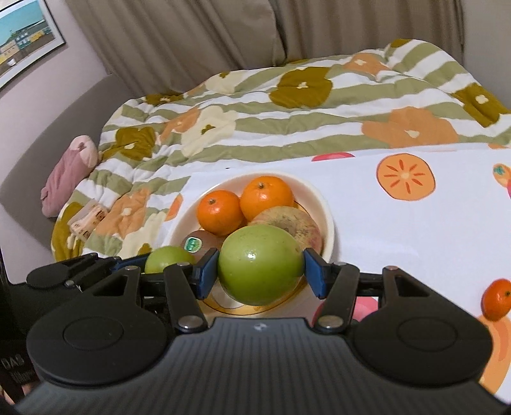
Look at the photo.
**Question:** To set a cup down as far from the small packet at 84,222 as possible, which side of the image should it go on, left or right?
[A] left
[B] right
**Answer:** [B] right

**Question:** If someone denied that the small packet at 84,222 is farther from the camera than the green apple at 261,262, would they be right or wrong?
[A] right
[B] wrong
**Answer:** [B] wrong

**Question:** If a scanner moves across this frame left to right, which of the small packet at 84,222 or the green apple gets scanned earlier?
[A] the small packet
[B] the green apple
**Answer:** [A] the small packet

